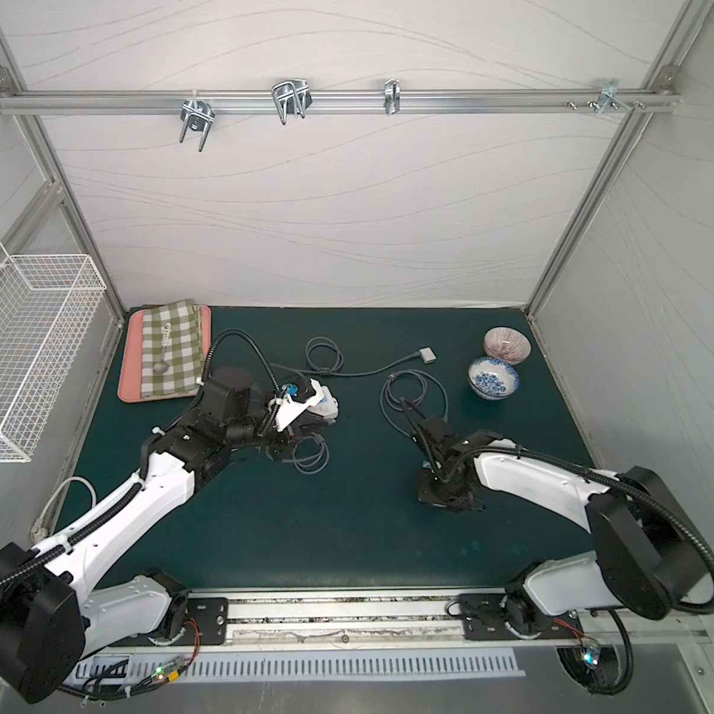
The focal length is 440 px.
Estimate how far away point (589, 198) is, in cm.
98.8
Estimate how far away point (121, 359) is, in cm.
110.6
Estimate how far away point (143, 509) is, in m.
0.491
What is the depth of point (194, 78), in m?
0.801
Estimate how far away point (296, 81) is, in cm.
79.6
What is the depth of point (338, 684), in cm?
70.4
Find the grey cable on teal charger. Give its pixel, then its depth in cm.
(324, 355), 111.7 cm
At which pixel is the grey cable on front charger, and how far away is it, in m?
(309, 448), 0.956 m
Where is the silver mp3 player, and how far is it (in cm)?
(428, 356), 111.8 cm
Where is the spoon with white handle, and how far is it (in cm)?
(162, 366), 109.2 cm
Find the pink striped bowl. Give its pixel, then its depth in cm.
(511, 345), 111.9 cm
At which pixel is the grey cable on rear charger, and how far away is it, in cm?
(419, 375), 110.1 cm
